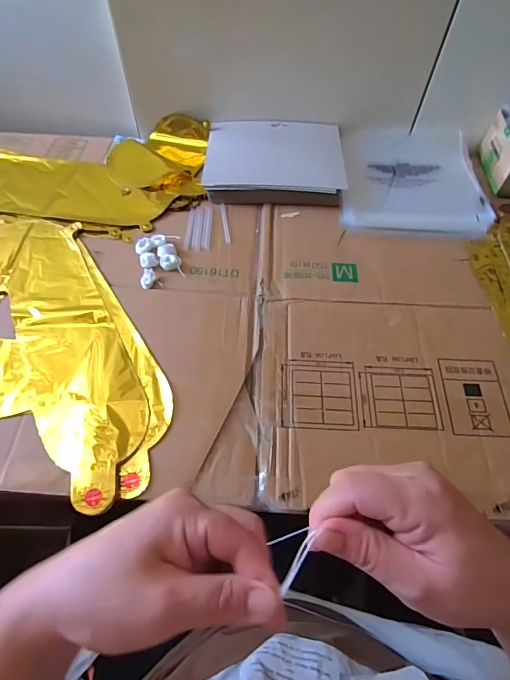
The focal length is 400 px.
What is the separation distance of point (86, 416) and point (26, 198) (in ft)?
1.26

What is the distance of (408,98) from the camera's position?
0.65 m

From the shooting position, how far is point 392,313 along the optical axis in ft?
1.65

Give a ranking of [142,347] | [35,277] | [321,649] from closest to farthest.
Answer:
[321,649] < [142,347] < [35,277]

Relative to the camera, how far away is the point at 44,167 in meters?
0.64

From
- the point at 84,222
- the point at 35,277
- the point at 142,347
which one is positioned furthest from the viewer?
the point at 84,222

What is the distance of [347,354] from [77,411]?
303 millimetres

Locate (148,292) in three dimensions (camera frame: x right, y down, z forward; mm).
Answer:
(-135, -60, 510)

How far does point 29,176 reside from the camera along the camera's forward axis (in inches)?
24.69

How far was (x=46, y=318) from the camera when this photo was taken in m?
0.48

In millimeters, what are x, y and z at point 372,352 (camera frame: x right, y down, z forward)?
(139, 15, 473)

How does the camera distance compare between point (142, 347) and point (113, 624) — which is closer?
point (113, 624)

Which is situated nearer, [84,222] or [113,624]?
[113,624]

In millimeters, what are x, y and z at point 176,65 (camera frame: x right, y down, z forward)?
(-129, -448, 657)

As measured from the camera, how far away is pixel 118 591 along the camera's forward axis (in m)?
0.19

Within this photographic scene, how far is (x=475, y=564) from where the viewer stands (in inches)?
7.63

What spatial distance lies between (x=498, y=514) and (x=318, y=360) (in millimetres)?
230

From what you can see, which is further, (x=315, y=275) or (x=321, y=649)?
(x=315, y=275)

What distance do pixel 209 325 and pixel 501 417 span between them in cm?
34.2

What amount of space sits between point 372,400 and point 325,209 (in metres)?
0.30

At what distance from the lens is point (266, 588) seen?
20.0 centimetres

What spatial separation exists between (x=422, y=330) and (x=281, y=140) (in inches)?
15.43

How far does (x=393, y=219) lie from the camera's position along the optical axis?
1.929ft
